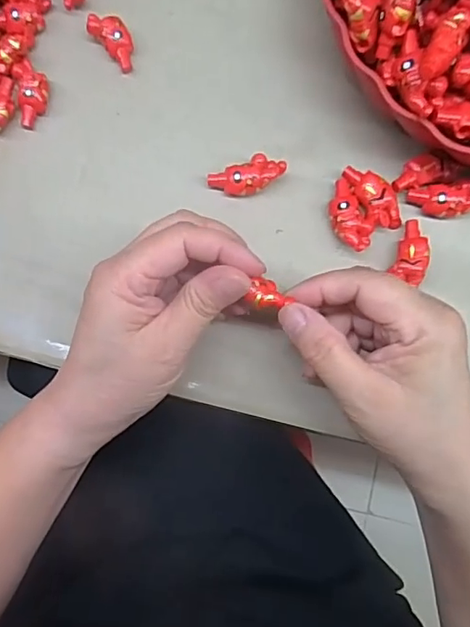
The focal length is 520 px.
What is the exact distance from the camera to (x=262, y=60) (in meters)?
0.32

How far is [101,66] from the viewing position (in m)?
0.31

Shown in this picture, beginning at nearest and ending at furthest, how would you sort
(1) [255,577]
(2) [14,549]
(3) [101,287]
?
(3) [101,287], (2) [14,549], (1) [255,577]

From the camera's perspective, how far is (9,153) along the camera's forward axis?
0.30 metres

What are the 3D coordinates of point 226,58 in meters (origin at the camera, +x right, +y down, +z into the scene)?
(-0.006, -0.150, 0.317)

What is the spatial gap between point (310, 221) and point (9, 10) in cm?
21.3

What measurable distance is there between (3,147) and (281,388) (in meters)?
0.21

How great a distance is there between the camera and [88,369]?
23.3cm

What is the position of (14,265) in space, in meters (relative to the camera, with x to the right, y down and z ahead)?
(-0.128, -0.027, 0.293)

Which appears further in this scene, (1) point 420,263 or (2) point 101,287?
(1) point 420,263

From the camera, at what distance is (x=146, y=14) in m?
0.32

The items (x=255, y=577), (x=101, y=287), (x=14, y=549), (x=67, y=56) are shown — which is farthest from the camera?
(x=67, y=56)

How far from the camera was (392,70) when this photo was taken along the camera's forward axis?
26.9cm

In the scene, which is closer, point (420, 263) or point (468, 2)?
point (468, 2)

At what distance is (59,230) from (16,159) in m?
0.05

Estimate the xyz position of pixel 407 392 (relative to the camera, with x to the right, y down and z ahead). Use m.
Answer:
(0.074, 0.035, 0.229)

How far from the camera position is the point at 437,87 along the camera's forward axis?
257 mm

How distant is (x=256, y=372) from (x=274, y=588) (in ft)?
0.39

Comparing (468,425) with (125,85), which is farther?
(125,85)

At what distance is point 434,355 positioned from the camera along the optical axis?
0.23 m

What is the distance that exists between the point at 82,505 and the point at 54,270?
154mm

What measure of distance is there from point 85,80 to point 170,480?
10.17 inches

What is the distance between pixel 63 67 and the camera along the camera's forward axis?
31.5cm
